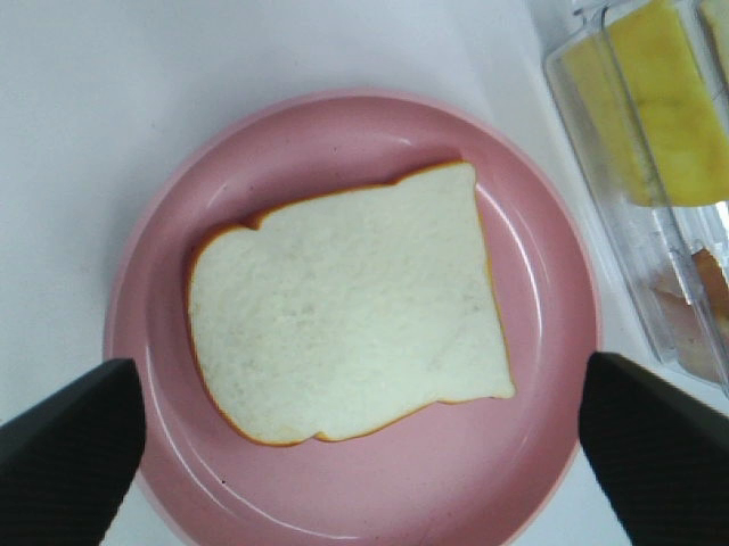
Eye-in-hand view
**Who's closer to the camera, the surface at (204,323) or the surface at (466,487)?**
surface at (204,323)

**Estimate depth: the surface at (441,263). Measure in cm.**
24.1

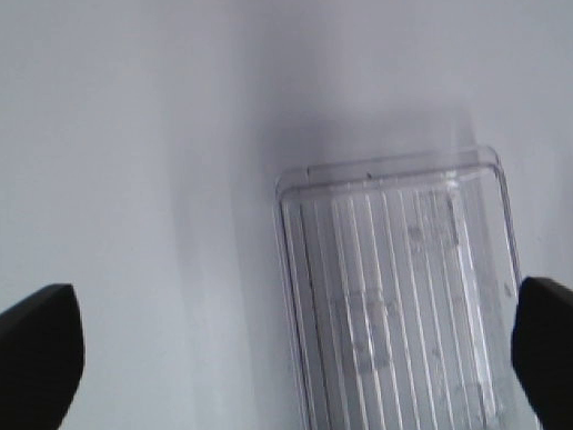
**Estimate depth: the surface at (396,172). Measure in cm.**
36.7

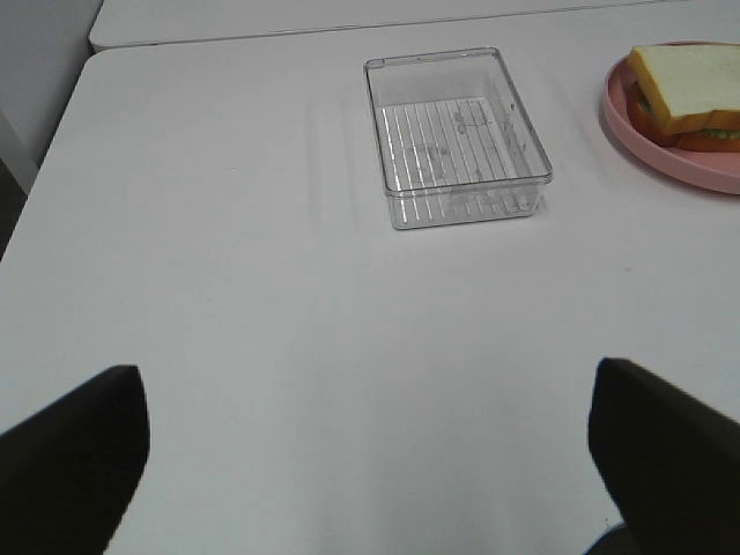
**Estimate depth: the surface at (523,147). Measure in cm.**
50.6

